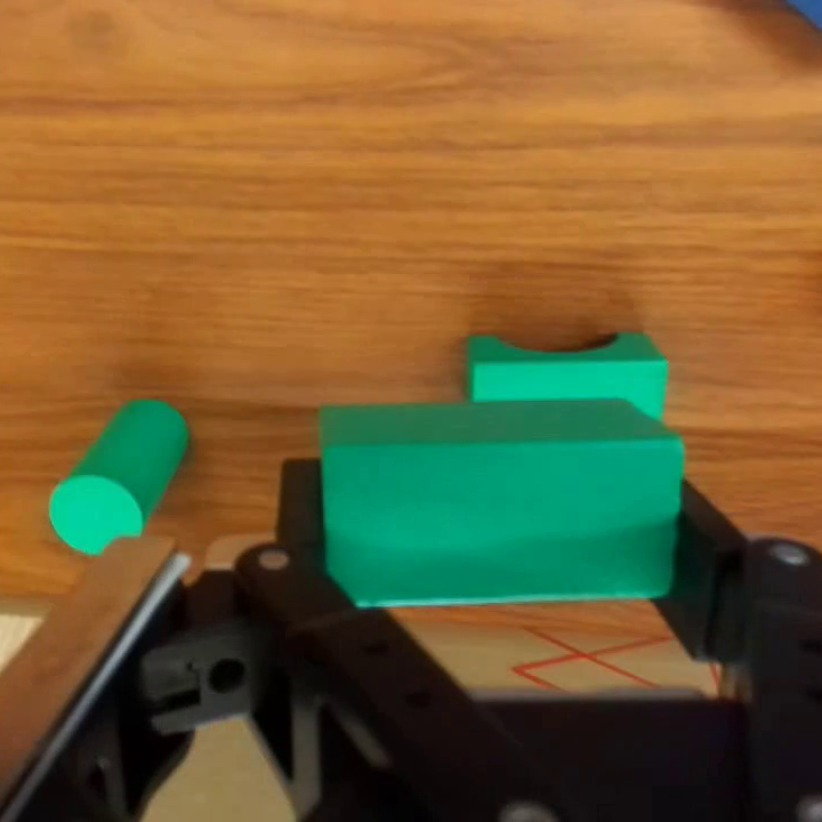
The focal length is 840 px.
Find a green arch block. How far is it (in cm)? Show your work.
Location: (567, 378)
Opposite edges: (466, 357), (668, 378)
Size in pixels = √((668 − 466)² + (378 − 357)²) = 203 px
Actual size ≈ 6.4 cm
Depth = focal length × actual size ÷ size in pixels = 840 × 6.4 ÷ 203 = 26.5 cm
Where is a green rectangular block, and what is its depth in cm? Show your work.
Location: (501, 536)
Opposite edges: (323, 507), (679, 498)
Size in pixels = √((679 − 323)² + (507 − 498)²) = 356 px
Actual size ≈ 6.0 cm
Depth = focal length × actual size ÷ size in pixels = 840 × 6.0 ÷ 356 = 14.2 cm
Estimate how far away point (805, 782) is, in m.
0.07
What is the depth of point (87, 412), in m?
0.33
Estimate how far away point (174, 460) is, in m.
0.31
